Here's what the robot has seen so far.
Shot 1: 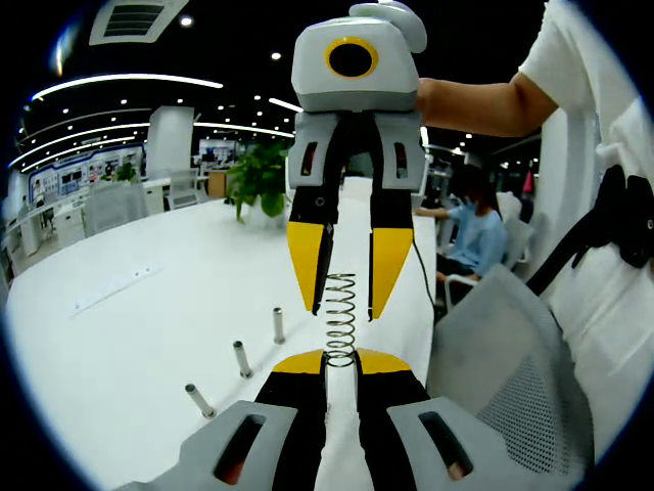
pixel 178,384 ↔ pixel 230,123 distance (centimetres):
669
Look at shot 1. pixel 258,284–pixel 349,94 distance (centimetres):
39
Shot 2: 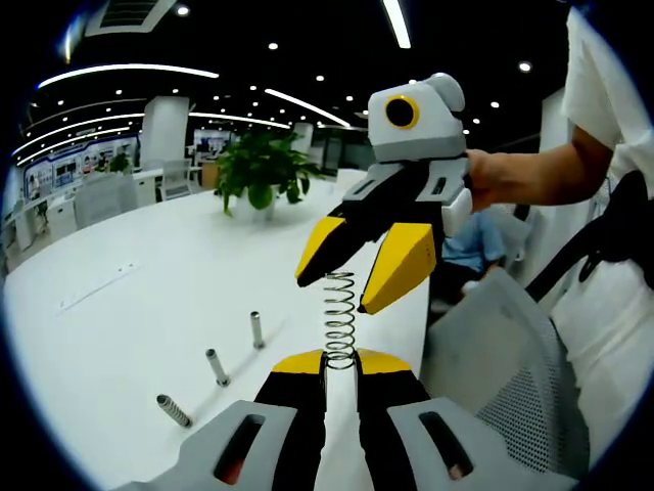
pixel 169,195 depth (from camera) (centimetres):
214
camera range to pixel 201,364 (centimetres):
21
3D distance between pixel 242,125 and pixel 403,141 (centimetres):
669
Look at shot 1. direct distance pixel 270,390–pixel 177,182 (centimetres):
314
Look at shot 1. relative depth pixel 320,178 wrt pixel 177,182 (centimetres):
-210
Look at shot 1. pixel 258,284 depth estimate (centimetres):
42
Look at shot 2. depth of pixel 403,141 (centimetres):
15
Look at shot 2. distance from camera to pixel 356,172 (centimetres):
149
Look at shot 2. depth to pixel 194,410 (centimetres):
15
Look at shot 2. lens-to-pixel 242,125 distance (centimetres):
512
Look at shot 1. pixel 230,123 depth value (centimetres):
491
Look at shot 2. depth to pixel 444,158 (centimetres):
14
